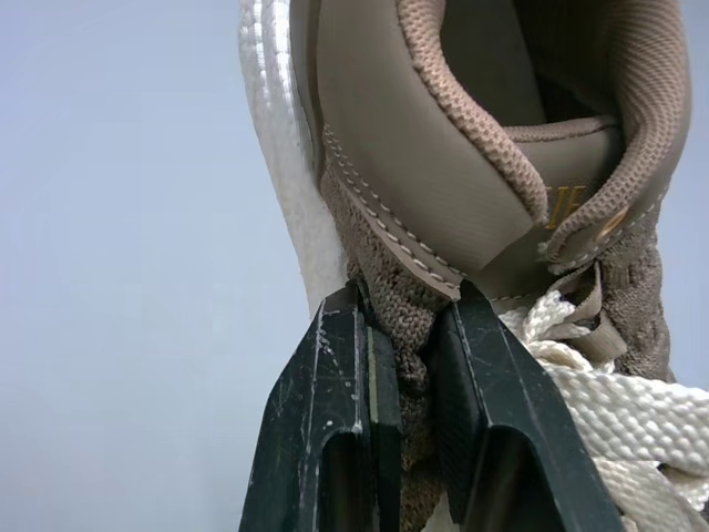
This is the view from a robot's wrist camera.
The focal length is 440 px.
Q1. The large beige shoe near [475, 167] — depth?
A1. 6.4 cm.

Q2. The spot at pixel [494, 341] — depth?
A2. 6.8 cm.

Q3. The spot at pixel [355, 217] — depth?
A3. 7.4 cm.

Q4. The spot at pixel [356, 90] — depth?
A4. 7.0 cm.

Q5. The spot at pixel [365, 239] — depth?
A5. 7.3 cm.

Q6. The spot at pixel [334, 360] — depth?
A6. 6.5 cm.

